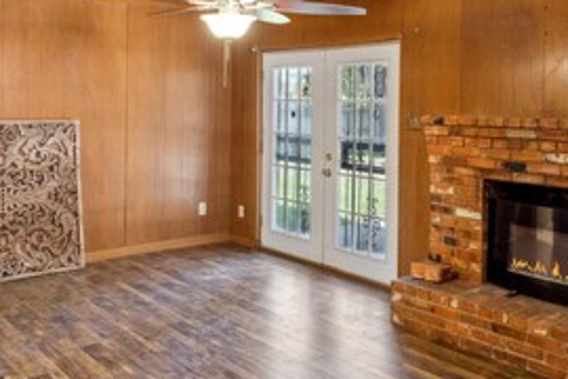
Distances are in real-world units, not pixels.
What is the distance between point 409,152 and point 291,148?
1514 millimetres

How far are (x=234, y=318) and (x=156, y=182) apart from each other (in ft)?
7.62

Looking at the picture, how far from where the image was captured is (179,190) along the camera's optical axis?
6.86 meters

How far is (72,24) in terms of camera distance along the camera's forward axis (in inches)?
231

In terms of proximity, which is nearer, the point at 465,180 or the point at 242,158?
the point at 465,180

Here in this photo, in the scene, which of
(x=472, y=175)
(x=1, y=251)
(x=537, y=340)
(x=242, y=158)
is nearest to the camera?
(x=537, y=340)

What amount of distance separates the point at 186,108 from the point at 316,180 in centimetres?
163

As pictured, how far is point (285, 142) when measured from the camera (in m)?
6.62

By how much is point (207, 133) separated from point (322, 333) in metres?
3.11

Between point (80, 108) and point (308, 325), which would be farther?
point (80, 108)

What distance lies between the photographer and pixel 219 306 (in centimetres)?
506

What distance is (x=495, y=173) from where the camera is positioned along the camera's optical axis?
14.8 ft

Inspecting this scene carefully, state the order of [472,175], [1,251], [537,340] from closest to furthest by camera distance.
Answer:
[537,340]
[472,175]
[1,251]

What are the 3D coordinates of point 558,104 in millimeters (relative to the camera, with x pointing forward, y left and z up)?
(4329, -1865, 591)

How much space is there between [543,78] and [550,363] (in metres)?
1.84

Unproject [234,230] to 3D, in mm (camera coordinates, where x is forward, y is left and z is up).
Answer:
(7256, 550, -422)

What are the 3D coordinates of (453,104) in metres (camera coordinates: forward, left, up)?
(4.99, -1.33, 0.68)

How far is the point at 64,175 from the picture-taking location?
5.89m

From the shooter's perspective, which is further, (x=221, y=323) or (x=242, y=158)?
(x=242, y=158)

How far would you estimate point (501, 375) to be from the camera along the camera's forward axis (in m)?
3.93

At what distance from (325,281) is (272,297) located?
729mm

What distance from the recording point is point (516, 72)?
4.55 meters

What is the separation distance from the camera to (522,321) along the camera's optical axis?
3983 millimetres
